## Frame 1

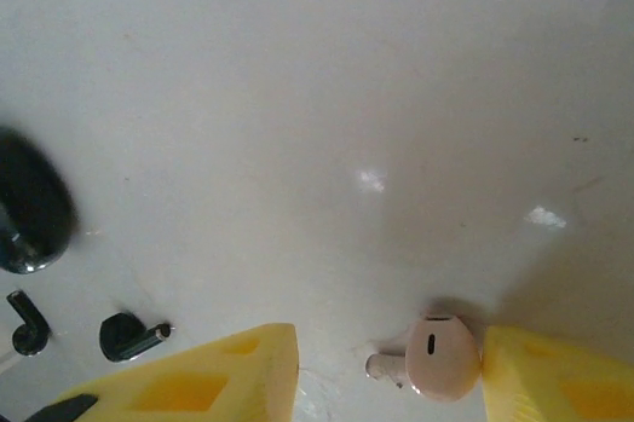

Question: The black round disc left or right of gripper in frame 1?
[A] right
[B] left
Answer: B

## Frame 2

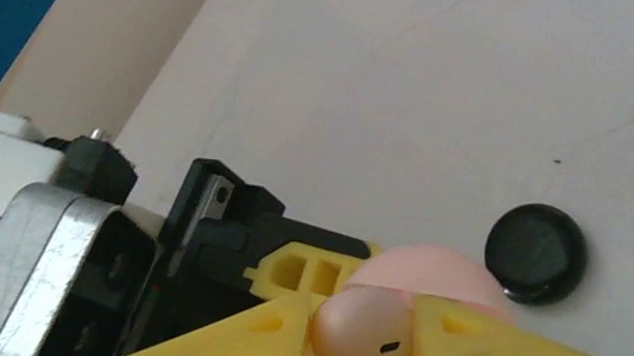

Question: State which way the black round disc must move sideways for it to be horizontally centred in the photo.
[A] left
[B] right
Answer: A

